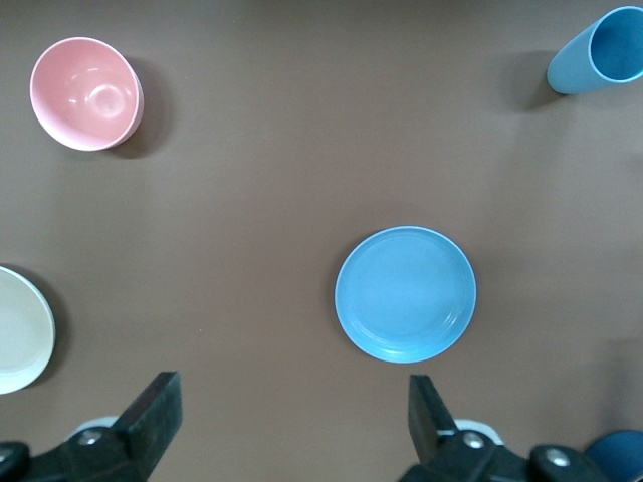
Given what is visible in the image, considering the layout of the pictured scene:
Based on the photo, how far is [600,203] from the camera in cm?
54.8

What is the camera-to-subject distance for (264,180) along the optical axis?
1.796 feet

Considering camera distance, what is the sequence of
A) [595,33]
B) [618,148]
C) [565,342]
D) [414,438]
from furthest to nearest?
1. [565,342]
2. [618,148]
3. [595,33]
4. [414,438]

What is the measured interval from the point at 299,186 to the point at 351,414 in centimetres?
35.5

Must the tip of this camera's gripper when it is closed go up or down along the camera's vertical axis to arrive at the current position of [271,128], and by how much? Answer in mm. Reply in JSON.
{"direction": "up", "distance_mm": 218}

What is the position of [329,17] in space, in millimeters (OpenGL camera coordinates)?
(7, 302, -517)

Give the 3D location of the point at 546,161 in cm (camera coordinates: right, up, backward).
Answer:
(31.1, 11.4, -54.1)

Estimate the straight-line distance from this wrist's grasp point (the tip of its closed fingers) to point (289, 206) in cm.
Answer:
40.6

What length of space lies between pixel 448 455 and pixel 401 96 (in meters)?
0.51

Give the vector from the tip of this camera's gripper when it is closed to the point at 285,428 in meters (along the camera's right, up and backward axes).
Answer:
(-0.048, -0.228, -0.436)

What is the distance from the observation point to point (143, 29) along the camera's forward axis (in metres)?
0.52

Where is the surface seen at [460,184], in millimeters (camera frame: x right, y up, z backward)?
(192, 82, -546)

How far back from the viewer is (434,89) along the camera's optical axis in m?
0.53

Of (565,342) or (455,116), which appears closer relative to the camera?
(455,116)

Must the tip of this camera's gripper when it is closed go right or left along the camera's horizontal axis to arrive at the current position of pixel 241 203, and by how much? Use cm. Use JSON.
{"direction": "left", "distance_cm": 10.6}

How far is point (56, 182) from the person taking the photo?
1.804ft

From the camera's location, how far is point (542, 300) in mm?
568

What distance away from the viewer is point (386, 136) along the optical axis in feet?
1.76

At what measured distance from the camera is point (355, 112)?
0.53 meters

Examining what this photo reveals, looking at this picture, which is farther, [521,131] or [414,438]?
[521,131]

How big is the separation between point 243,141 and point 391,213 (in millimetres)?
230

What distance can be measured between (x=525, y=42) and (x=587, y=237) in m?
0.29

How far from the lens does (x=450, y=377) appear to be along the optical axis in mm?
586

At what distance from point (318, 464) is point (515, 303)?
1.283 ft

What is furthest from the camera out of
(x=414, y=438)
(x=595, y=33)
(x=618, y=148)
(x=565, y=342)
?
(x=565, y=342)
